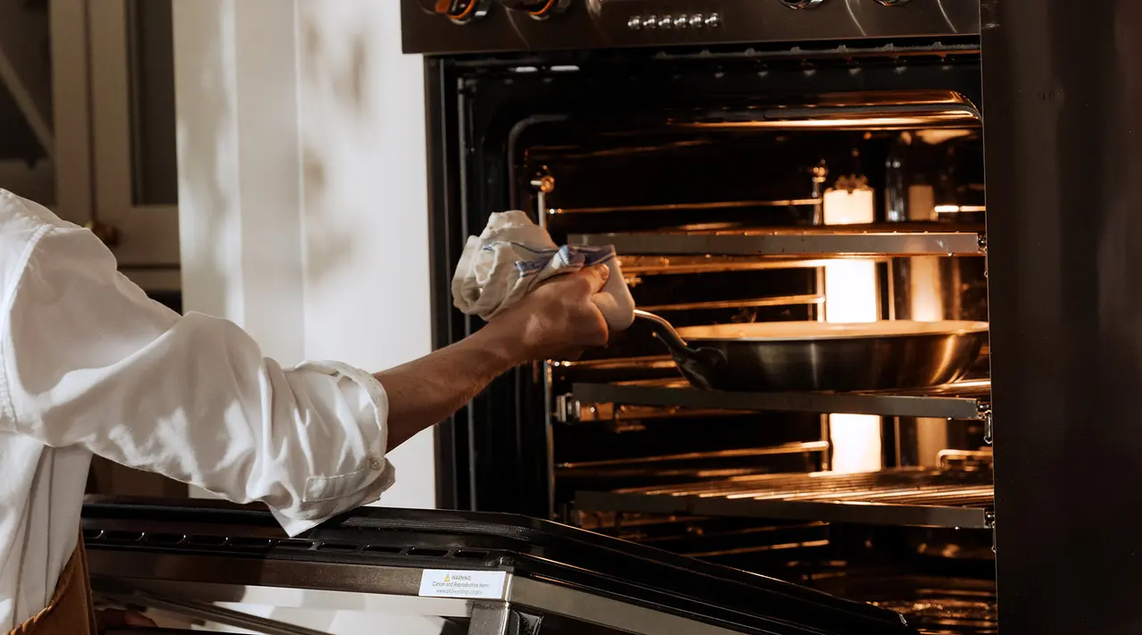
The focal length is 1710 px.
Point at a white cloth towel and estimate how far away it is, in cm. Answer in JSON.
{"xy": [528, 268], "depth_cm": 153.5}
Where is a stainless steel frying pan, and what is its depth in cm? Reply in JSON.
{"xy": [820, 355], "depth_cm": 162.3}
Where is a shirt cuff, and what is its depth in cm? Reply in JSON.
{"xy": [355, 480], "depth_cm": 134.0}
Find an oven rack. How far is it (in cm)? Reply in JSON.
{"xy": [823, 499], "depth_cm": 166.1}
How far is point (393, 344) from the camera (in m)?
1.91
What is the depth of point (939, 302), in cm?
184.0
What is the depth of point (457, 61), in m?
1.64
